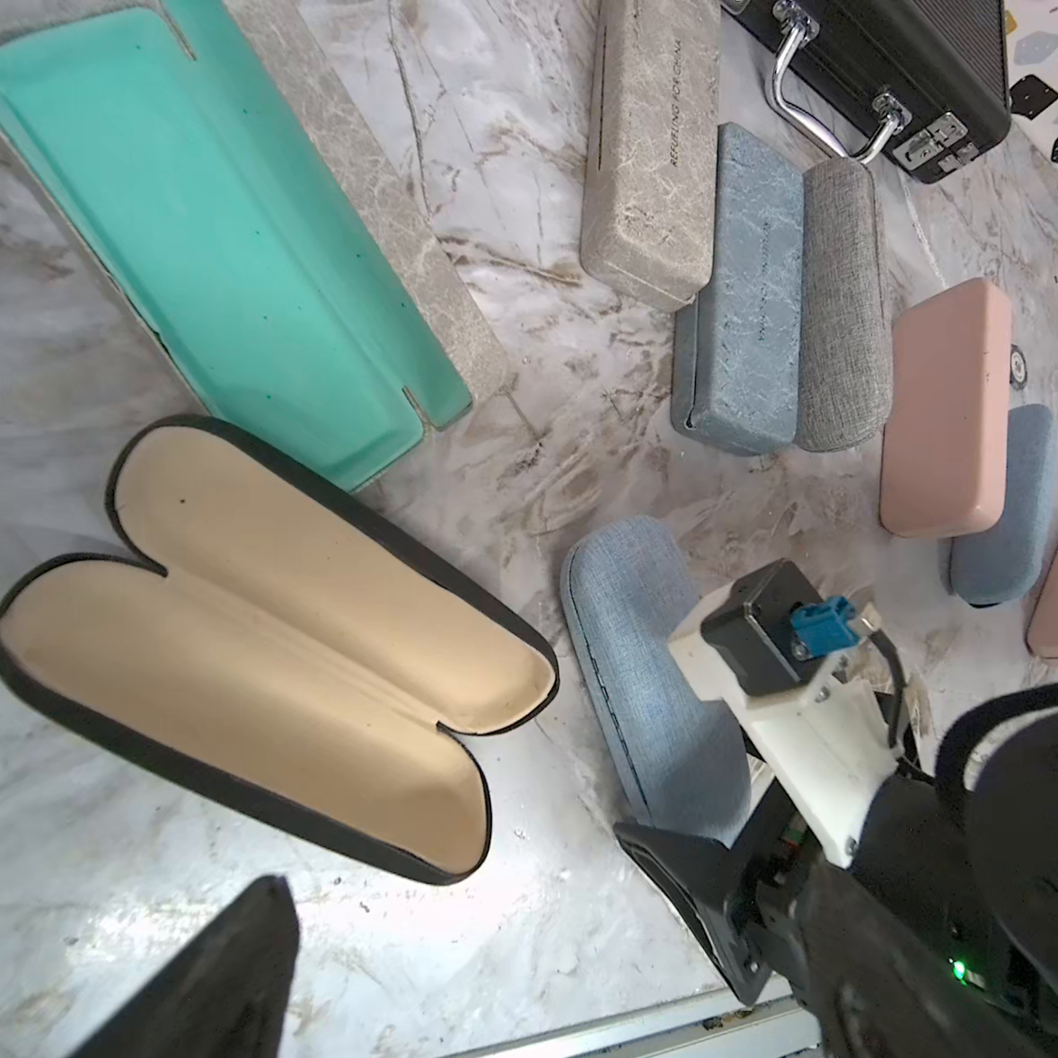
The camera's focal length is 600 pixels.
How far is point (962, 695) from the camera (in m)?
0.47
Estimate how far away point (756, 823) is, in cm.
22.3
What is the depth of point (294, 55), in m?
0.16
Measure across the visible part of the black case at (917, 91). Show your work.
True span ≈ 14.3 cm
Edge pixels: (815, 91), (1007, 91)
Span in pixels = 1007 − 815 = 192 px
